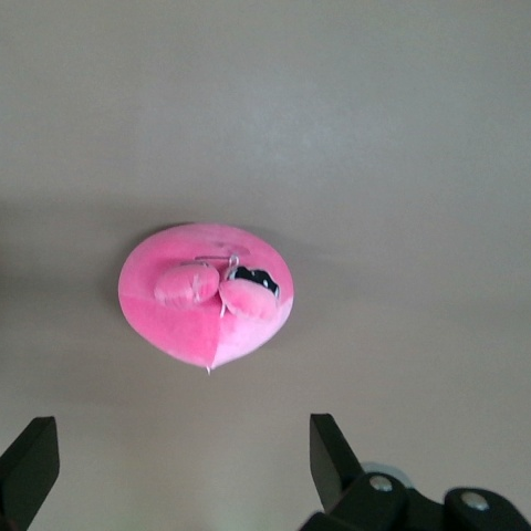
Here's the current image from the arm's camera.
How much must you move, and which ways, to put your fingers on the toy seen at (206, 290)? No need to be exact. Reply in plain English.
7 mm right, 18 mm up and 196 mm forward from the fingertips.
